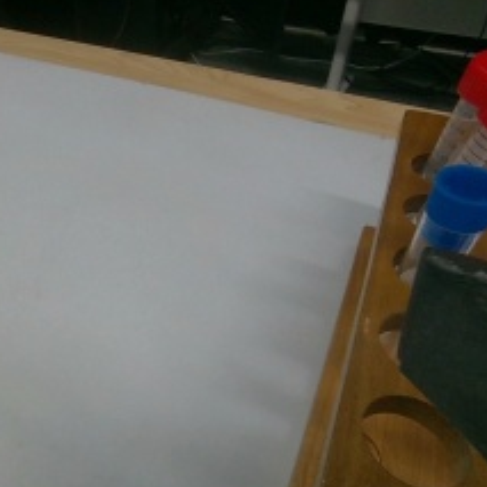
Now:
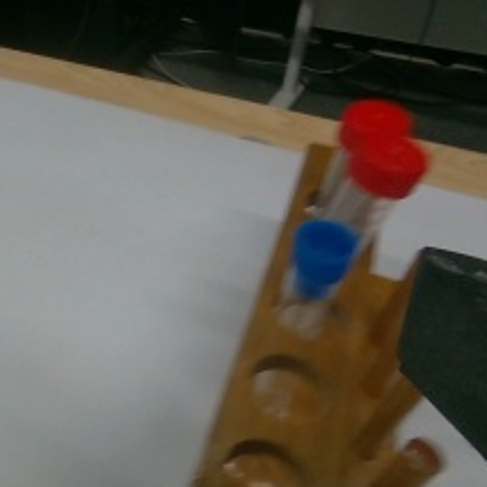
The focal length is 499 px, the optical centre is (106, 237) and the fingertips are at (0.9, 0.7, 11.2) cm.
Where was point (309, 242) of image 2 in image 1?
[449, 189]
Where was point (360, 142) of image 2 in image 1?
out of view
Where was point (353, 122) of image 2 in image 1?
[482, 71]
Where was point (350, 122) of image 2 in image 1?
[479, 71]
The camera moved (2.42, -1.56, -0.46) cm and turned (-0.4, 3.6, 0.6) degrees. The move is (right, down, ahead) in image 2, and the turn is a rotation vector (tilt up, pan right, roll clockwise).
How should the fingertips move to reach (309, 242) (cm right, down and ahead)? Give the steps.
Same point in image 1: (449, 189)
Lens distortion: small
Corrected for the turn = (449, 189) rotated by (0.4, -3.6, -0.6) degrees = (404, 184)
Shift in x = 404 - 309 = 95 px
Pixels from centre = 404 - 106 = 298 px
Depth = (focal length * move right - pixels from centre * move ahead) / shift = (499 * 2.42 - 298 * (-0.46)) / 95 = (1207.58 - (-137.08)) / 95 = 1344.66 / 95 = 14.2 cm
Right of the camera = (x - centre x) * depth / focal length = (309 - 106) * 14.2 / 499 = 5.8 cm
Down from the camera = (y - centre y) * depth / focal length = (242 - 237) * 14.2 / 499 = 0.1 cm
From the fingertips = (right, down, depth) - fingertips = (5.8, 0.1, 14.2) - (0.9, 0.7, 11.2) = (4.9, -0.6, 3.0) cm
Would the fingertips close on that exact spot? no
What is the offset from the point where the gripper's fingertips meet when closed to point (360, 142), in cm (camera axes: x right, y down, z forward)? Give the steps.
Same point in image 1: out of view, so can't triangulate
Estimated depth: about 15.4 cm
Right of the camera = (x - centre x) * depth / focal length = (360 - 106) * 15.4 / 499 = 7.8 cm
Down from the camera = (y - centre y) * depth / focal length = (142 - 237) * 15.4 / 499 = -2.9 cm
From the fingertips = (right, down, depth) - fingertips = (7.8, -2.9, 15.4) - (0.9, 0.7, 11.2) = (6.9, -3.6, 4.2) cm
Would the fingertips close on that exact spot? no
